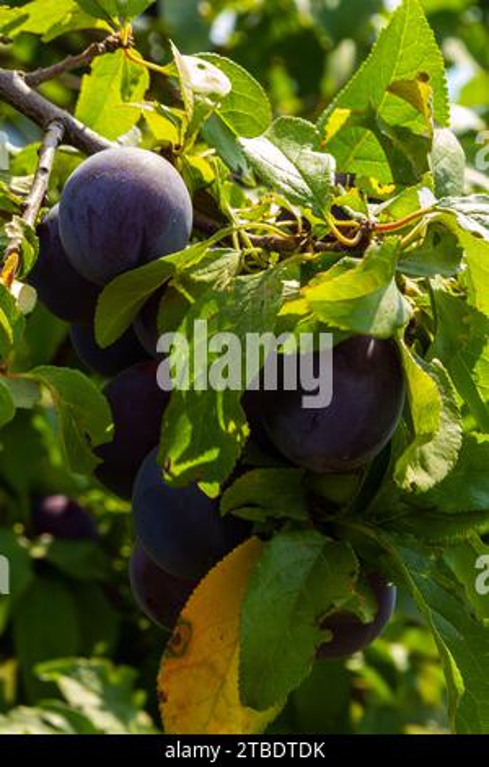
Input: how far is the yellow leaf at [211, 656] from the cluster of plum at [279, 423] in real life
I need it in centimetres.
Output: I'd say 9.4 centimetres.
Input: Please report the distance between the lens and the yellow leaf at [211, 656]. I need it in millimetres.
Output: Looks like 655 millimetres.
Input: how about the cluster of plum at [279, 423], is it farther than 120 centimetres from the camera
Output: No.
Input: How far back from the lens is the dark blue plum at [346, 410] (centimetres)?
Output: Depth: 59.5 centimetres.
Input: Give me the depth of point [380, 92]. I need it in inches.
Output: The depth is 25.9 inches.
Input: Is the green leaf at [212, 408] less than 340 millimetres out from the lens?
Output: No.
